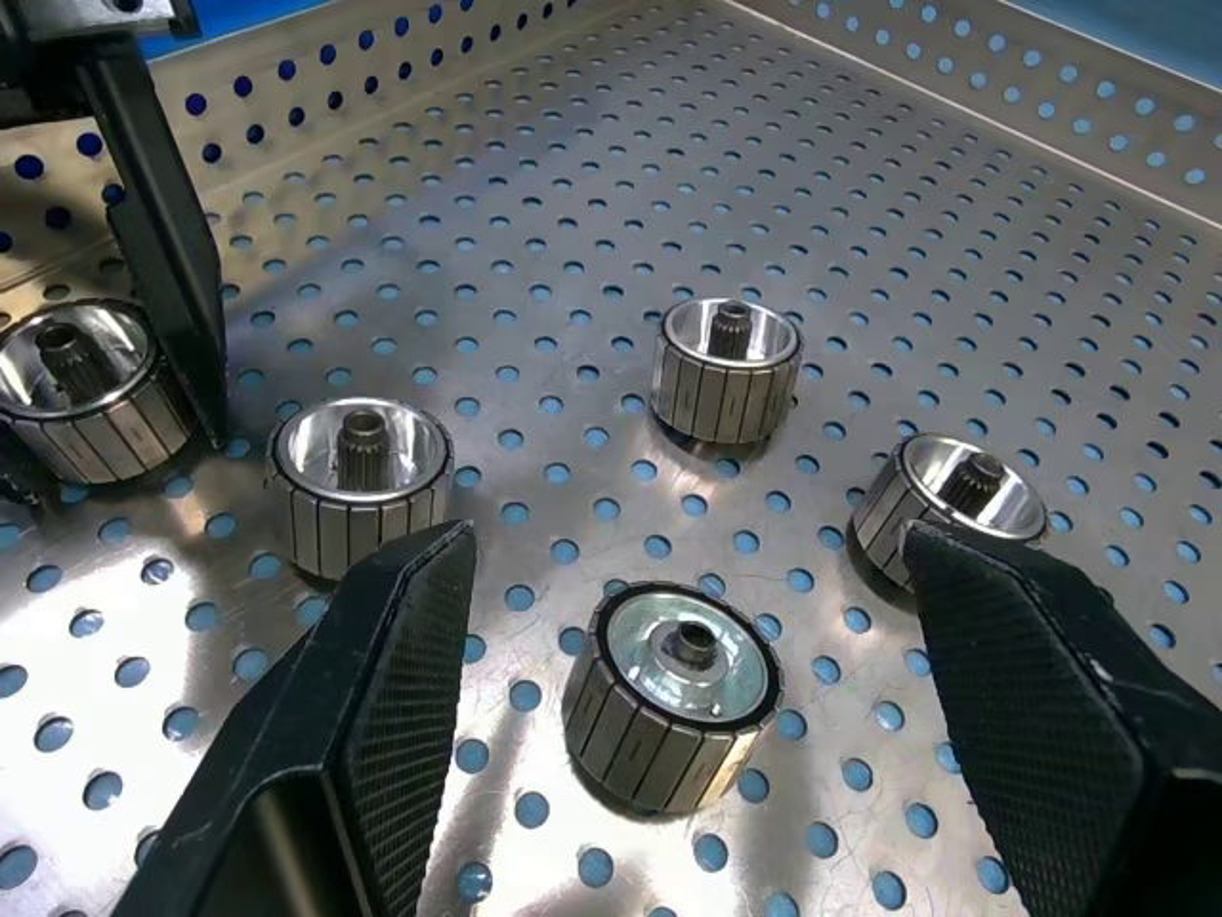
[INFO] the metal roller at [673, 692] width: 3.3 cm
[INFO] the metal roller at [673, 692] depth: 12.4 cm
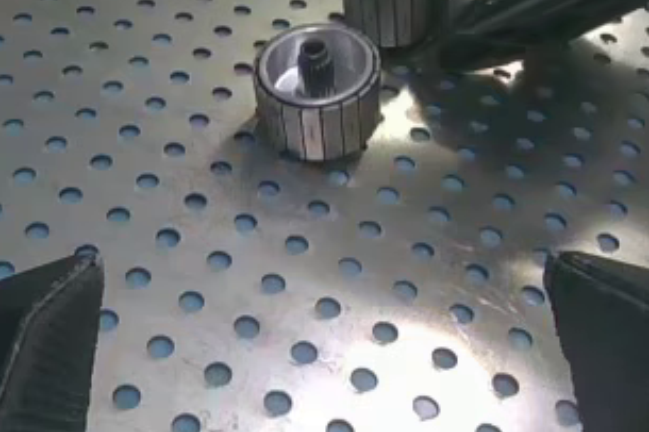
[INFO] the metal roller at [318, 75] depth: 23.5 cm
